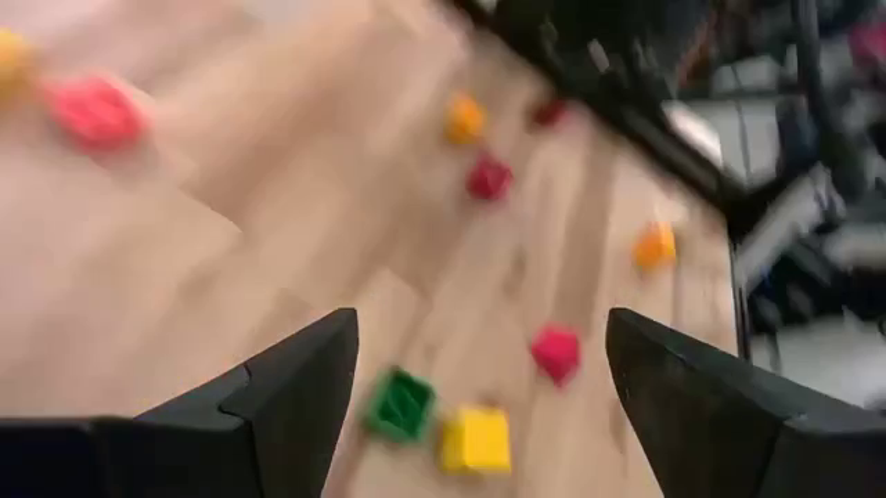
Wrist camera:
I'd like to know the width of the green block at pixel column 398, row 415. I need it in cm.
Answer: 3.3
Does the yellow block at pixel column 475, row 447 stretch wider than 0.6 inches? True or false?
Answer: True.
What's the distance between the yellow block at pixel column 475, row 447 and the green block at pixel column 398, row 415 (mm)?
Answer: 46
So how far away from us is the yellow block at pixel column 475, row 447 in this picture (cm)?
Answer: 24.5
